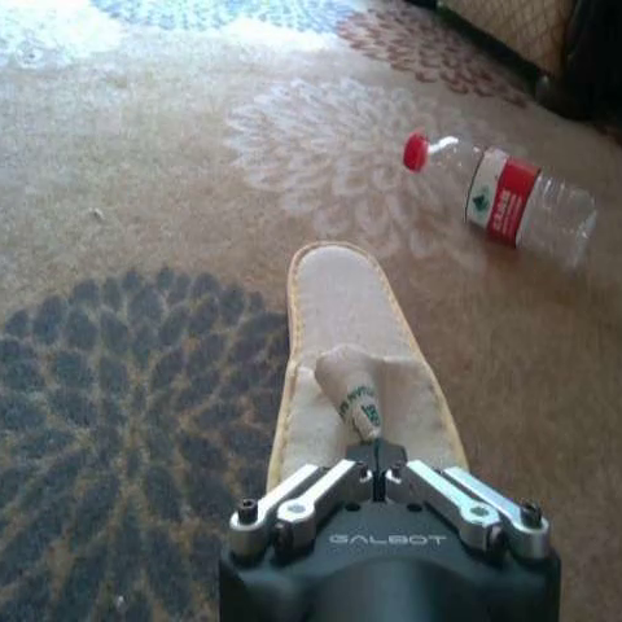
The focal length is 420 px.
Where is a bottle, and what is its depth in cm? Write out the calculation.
Position in the image: (530, 210)
Edge pixels: (404, 148), (588, 239)
Apparent size = √((588 − 404)² + (239 − 148)²) = 205 px
Physical size ≈ 19.8 cm
Depth = focal length × physical size / apparent size = 420 × 19.8 / 205 = 40.6 cm
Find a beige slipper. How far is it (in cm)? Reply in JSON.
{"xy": [349, 320], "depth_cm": 30.0}
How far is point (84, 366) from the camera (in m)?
0.266
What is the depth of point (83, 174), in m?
0.407
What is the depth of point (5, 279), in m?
0.303
